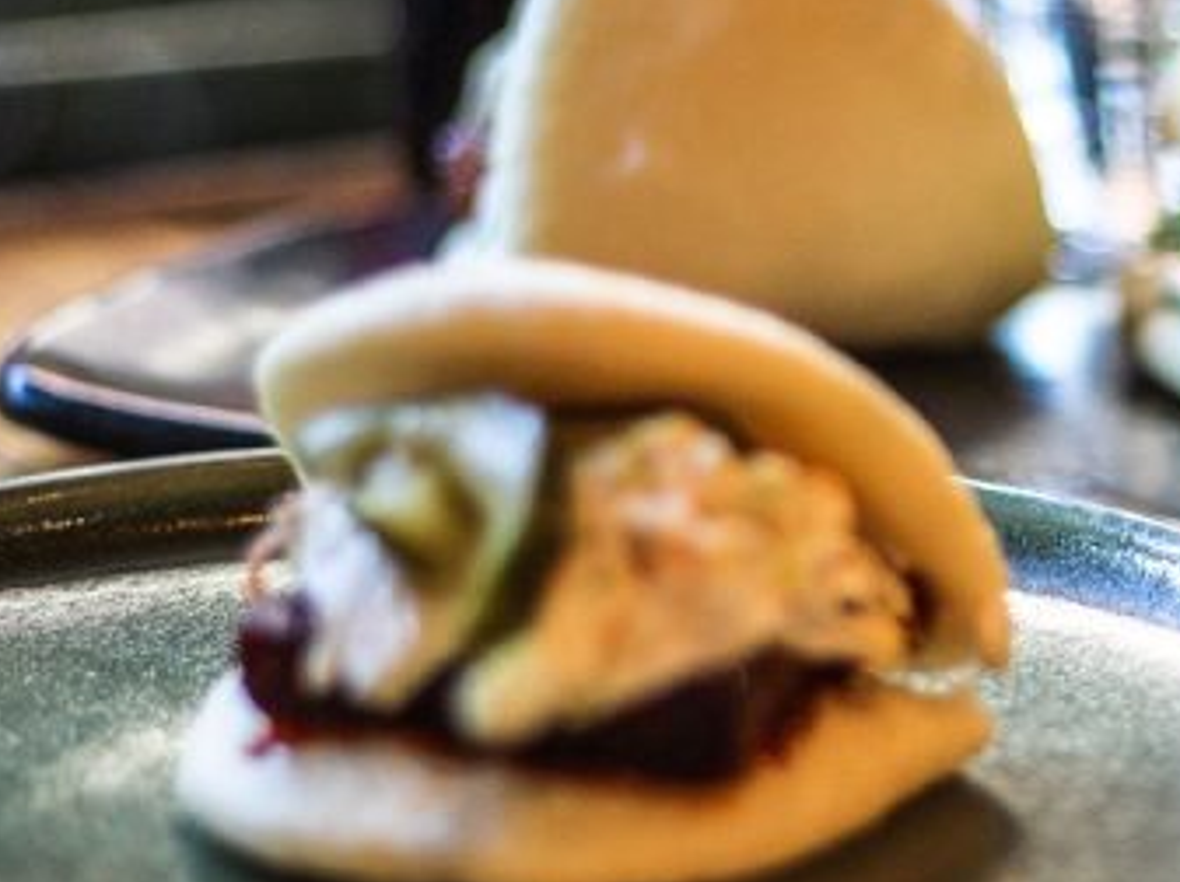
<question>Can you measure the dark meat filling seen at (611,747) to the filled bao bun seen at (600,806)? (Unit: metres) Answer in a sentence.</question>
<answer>The direct distance between the dark meat filling seen at (611,747) and the filled bao bun seen at (600,806) works out to 0.007 m.</answer>
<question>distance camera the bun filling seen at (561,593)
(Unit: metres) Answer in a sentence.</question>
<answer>The bun filling seen at (561,593) has a depth from the camera of 0.440 m.</answer>
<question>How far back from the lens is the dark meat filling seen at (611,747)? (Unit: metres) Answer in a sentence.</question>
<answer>The dark meat filling seen at (611,747) has a depth from the camera of 0.448 m.</answer>
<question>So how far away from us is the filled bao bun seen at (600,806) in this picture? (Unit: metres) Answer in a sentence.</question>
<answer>The distance from the camera to the filled bao bun seen at (600,806) comes out to 0.443 m.</answer>
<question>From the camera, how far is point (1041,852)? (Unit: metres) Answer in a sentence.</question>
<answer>By my estimate, point (1041,852) is 0.452 m from the camera.</answer>
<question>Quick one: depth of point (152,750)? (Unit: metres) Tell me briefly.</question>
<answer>The picture puts point (152,750) at a depth of 0.475 m.</answer>
